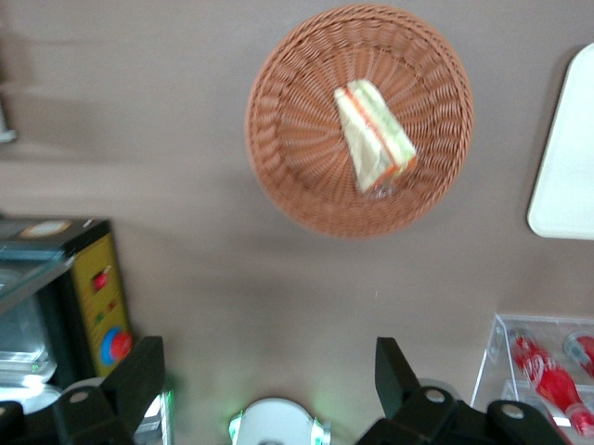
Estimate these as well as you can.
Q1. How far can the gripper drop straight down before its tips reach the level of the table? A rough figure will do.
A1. The tips are 40 cm up.

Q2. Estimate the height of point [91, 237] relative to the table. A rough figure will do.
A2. Its height is 6 cm.

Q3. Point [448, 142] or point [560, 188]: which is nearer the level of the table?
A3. It's point [560, 188].

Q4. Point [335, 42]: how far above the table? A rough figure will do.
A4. It's 2 cm up.

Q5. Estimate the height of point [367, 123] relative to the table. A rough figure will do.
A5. Its height is 9 cm.

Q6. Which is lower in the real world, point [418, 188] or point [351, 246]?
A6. It's point [351, 246].

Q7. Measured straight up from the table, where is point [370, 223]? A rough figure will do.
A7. It's 4 cm up.

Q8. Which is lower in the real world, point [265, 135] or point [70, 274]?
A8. Point [265, 135] is lower.

